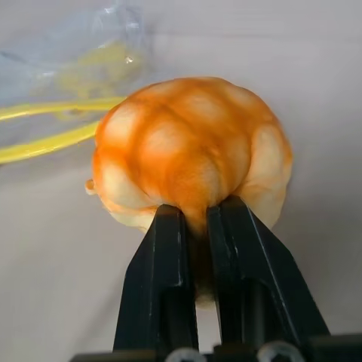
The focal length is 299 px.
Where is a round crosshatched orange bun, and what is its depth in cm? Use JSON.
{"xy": [189, 146], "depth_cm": 8.0}
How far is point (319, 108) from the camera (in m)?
0.152
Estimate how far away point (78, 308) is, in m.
0.137
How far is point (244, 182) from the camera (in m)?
0.092
